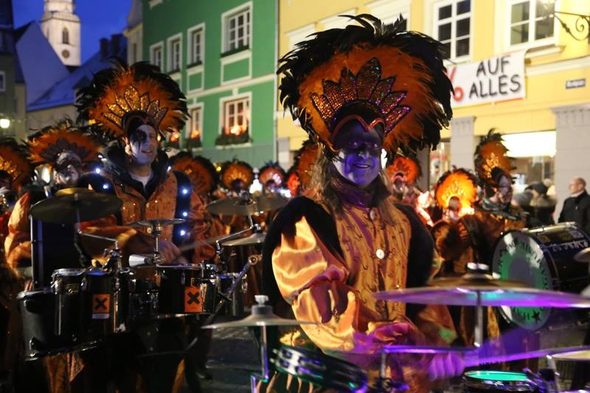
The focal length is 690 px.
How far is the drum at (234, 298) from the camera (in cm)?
626.6
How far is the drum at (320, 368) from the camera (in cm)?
228.1
